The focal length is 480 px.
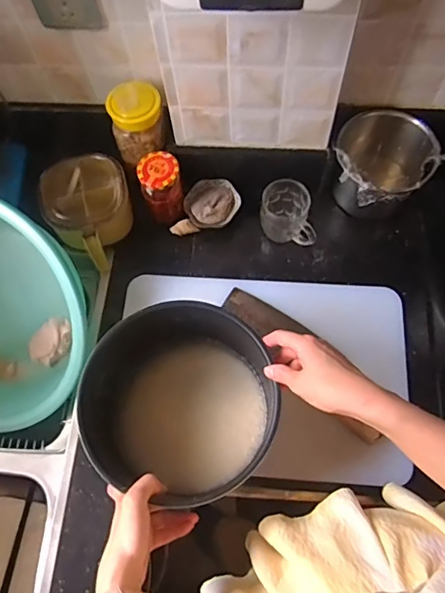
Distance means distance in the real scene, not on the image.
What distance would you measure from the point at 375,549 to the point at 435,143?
0.594 meters

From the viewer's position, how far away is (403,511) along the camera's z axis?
0.520 metres

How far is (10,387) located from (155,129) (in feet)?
1.653

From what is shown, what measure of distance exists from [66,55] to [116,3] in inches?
4.79

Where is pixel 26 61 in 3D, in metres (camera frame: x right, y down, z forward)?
(-0.309, -0.370, 0.749)

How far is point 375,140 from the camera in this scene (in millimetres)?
755

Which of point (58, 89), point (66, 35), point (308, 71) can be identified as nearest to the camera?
point (308, 71)

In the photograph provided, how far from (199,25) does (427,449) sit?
0.533m

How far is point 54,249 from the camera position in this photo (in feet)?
2.146

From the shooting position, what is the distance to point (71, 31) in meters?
0.683

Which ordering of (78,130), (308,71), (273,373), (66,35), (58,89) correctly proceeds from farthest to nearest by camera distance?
(78,130)
(58,89)
(66,35)
(308,71)
(273,373)

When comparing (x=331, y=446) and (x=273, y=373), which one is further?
(x=331, y=446)

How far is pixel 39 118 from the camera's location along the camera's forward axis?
96.4cm

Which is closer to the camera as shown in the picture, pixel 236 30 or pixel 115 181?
pixel 236 30

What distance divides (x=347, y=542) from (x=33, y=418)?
52.4 cm

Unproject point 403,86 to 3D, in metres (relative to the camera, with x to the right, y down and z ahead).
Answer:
(0.286, -0.332, 0.751)

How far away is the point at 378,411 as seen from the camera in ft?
1.515

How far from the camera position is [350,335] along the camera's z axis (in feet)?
2.375

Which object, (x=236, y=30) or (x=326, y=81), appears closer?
(x=236, y=30)

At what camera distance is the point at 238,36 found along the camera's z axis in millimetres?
581

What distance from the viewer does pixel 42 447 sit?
2.431 feet

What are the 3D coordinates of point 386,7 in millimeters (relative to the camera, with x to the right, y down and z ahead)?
(249, -440, 723)

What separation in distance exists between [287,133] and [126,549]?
0.594 m
